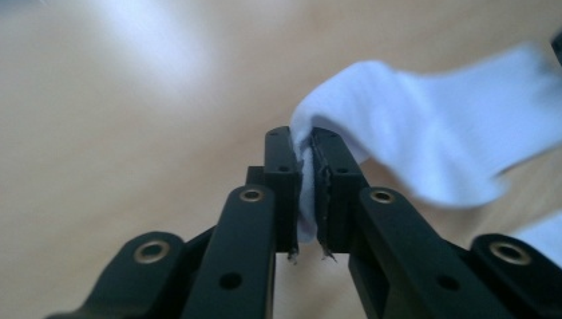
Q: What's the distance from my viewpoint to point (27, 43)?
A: The camera is 0.251 m from point (27, 43).
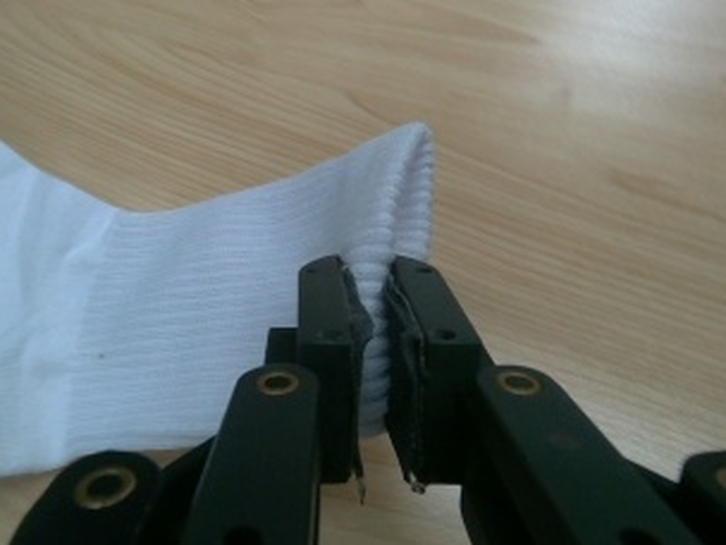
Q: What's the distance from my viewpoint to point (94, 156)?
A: The camera is 0.179 m from point (94, 156).
